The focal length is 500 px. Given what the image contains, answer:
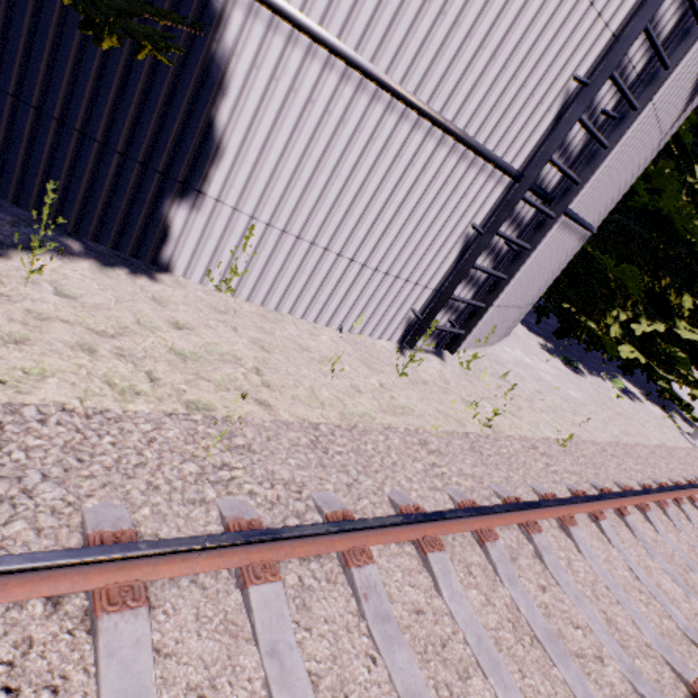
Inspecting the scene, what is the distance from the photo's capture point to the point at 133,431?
11.9 feet

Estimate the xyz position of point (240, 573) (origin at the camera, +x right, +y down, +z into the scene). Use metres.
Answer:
(-0.62, 1.32, 2.97)

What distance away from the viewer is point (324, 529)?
3.26 metres

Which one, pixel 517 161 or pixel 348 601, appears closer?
pixel 348 601

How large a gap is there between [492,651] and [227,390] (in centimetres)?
298

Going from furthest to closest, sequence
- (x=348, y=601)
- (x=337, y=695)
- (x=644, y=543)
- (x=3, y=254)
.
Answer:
(x=644, y=543), (x=3, y=254), (x=348, y=601), (x=337, y=695)

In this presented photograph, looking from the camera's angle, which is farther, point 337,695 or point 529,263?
point 529,263

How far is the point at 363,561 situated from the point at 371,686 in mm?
763

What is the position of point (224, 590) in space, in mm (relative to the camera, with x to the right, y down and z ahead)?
(-698, 1388, 2900)

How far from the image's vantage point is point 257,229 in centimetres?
556

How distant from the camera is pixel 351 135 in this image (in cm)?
520

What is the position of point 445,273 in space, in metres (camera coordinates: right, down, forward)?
(1.36, -1.04, 6.86)

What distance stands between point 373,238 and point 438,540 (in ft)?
11.6

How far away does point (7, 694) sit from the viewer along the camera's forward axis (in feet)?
6.91

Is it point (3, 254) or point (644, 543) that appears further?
point (644, 543)

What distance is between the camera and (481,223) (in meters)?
6.52

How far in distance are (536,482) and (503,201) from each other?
3.60 m

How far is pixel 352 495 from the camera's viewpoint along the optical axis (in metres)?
4.04

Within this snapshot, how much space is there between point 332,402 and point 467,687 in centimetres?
283

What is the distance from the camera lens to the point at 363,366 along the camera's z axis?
20.6 ft

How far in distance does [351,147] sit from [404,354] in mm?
3027

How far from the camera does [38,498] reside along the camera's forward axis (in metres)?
2.81

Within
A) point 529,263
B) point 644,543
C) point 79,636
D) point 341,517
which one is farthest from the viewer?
point 529,263
